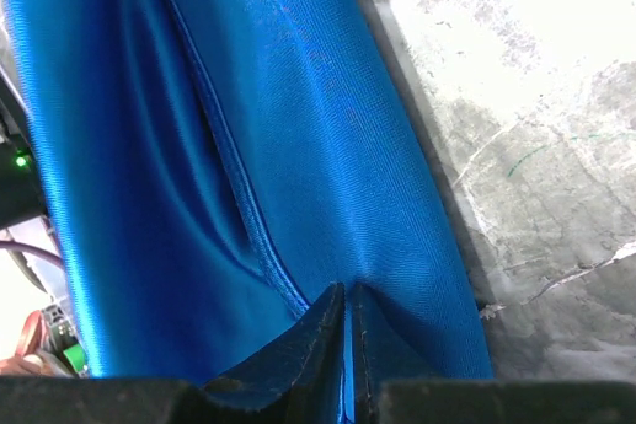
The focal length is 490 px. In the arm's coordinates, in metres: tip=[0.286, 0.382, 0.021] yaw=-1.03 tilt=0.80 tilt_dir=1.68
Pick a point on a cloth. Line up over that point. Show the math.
Cloth: pixel (230, 160)
Where the gripper would land: (362, 288)
Error right in the picture ≈ -0.044 m
Error up in the picture ≈ 0.036 m
Picture right, in the arm's axes = (cos(yaw), sin(yaw)) = (cos(-1.03), sin(-1.03)) = (0.515, -0.857)
Picture up, in the arm's axes = (-sin(yaw), cos(yaw)) = (0.857, 0.515)
Move = error right × picture right + error up × picture up = -0.044 × (0.515, -0.857) + 0.036 × (0.857, 0.515) = (0.008, 0.056) m
New position = tip + move = (0.286, 0.382) + (0.008, 0.056) = (0.294, 0.438) m
Length of the move = √(0.008² + 0.056²) = 0.057 m
Lined up to begin with (within 0.02 m)? 0.057 ≥ 0.02, so no
